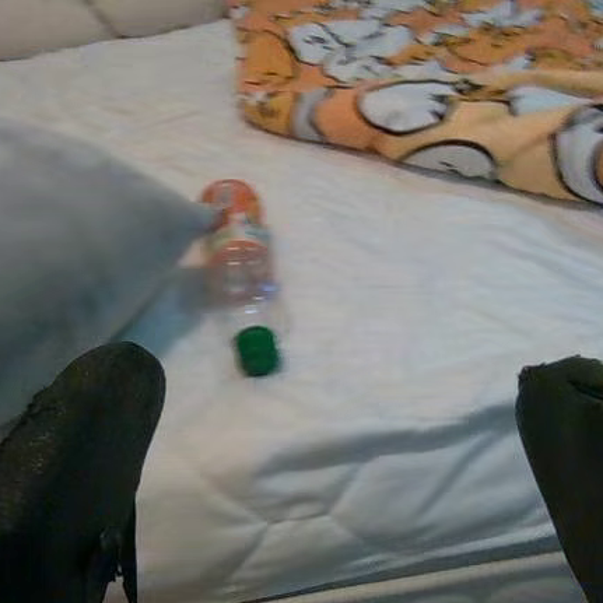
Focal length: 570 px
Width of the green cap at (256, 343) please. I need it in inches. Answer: Somewhere near 1.0 in.
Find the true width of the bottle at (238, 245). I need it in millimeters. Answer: I'd estimate 49 mm.
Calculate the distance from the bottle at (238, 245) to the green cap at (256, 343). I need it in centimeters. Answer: It's about 9.1 cm.
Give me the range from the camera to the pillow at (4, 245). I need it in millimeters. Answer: I'd estimate 310 mm.
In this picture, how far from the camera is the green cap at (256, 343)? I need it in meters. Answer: About 0.386 m.
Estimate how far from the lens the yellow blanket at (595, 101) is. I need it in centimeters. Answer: It's 45.5 cm away.
